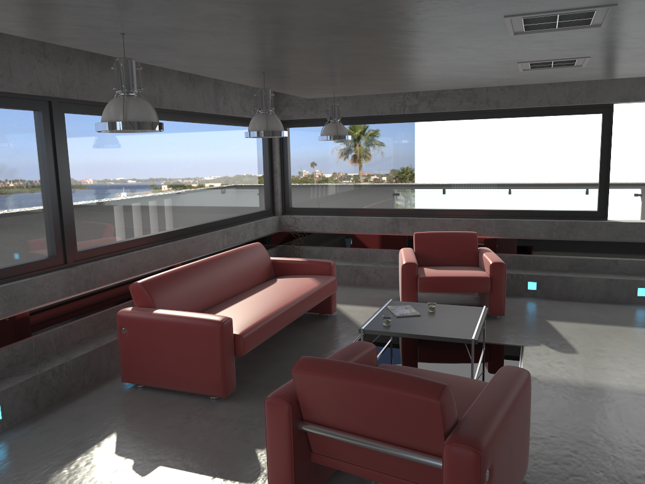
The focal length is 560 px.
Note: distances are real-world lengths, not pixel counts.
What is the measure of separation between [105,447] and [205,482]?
34.5 inches

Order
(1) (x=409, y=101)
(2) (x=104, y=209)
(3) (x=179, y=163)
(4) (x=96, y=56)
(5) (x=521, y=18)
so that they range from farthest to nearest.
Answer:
1. (1) (x=409, y=101)
2. (3) (x=179, y=163)
3. (2) (x=104, y=209)
4. (4) (x=96, y=56)
5. (5) (x=521, y=18)

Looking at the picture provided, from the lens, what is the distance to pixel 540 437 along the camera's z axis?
3.75 metres

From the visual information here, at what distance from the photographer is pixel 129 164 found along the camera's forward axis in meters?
5.85

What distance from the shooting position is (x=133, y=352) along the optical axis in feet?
15.2

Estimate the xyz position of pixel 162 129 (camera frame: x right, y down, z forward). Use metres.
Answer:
(-0.96, -0.68, 3.36)

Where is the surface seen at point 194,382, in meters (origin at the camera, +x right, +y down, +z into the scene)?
(-1.02, 1.12, 4.46)

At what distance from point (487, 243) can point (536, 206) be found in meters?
0.83

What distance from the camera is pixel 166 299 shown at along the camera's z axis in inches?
193

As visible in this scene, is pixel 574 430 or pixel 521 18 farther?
pixel 574 430

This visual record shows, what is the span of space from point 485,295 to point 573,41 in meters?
3.42

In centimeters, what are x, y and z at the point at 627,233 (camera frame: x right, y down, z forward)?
(390, -11, 715)

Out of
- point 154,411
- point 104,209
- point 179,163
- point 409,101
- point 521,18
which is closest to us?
point 521,18

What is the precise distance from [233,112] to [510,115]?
12.3 ft

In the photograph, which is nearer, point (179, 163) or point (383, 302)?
point (179, 163)

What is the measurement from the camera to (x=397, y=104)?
796 cm

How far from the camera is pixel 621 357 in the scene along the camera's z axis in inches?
202

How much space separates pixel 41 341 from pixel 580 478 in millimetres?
4166

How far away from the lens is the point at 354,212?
858 centimetres

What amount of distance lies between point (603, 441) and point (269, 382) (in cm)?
256

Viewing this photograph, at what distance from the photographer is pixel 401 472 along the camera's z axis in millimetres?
2765

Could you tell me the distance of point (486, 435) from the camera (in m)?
2.48
